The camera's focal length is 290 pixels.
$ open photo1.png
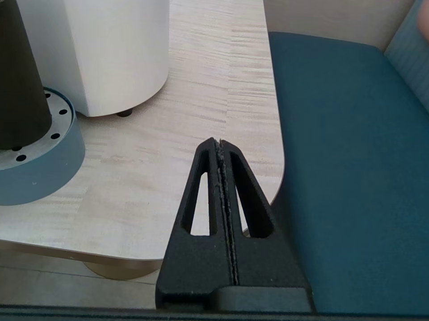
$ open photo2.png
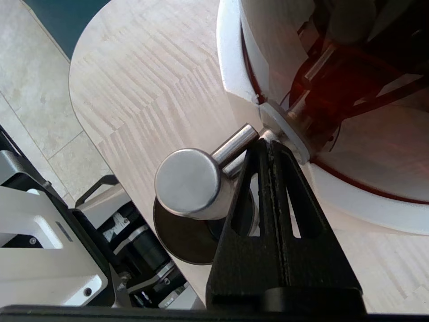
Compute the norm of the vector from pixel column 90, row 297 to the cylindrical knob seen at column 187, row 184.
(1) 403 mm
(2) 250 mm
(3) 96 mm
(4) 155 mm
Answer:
(1) 403 mm
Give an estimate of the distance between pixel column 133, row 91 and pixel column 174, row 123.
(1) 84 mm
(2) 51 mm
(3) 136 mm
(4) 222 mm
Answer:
(1) 84 mm
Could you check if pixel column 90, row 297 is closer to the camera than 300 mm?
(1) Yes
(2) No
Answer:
(2) No
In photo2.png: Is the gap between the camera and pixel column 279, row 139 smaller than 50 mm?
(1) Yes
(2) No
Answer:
(2) No
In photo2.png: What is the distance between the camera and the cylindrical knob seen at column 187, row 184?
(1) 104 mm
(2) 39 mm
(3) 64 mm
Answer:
(1) 104 mm
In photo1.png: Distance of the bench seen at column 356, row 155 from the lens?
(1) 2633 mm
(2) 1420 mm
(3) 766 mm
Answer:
(3) 766 mm
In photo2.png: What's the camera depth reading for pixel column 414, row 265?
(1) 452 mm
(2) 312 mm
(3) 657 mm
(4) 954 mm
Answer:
(2) 312 mm
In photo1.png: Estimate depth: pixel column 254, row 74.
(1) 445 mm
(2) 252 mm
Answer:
(1) 445 mm
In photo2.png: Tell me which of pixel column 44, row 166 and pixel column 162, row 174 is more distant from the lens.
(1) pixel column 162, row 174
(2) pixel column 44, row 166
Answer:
(2) pixel column 44, row 166
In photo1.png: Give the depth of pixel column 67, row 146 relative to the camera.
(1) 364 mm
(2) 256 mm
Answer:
(2) 256 mm
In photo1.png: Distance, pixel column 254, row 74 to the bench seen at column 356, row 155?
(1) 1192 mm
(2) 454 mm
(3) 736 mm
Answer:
(2) 454 mm
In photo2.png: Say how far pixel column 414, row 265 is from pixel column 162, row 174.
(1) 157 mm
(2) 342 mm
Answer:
(2) 342 mm
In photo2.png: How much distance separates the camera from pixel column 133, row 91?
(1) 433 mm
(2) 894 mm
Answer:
(1) 433 mm
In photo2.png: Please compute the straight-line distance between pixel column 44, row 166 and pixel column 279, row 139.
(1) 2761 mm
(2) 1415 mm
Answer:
(2) 1415 mm
